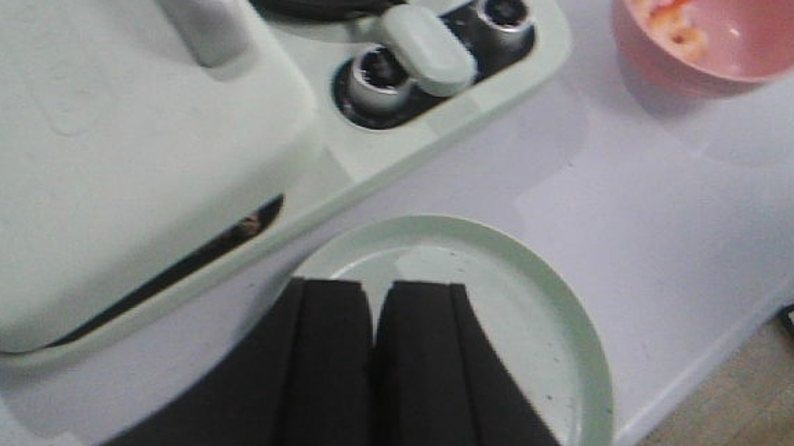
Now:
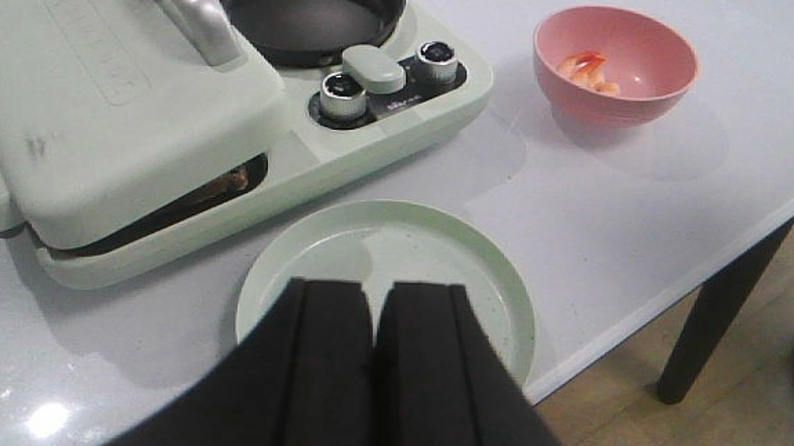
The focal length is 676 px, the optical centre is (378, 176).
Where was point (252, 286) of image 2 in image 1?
hidden
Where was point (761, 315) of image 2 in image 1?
hidden
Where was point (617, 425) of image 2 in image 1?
hidden
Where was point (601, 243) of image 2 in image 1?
[677, 260]
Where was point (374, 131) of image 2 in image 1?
[422, 131]
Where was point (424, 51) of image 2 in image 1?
[488, 8]
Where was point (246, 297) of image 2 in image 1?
hidden
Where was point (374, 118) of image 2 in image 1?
[420, 107]
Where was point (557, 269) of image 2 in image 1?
[627, 299]
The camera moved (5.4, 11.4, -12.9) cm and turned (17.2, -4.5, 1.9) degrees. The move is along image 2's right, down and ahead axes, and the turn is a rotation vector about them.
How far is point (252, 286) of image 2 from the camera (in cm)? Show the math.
Match in image 1: hidden, so can't triangulate
Depth ≈ 43.5 cm
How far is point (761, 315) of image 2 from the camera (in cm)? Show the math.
Match in image 1: hidden, so can't triangulate
Depth ≈ 139.4 cm
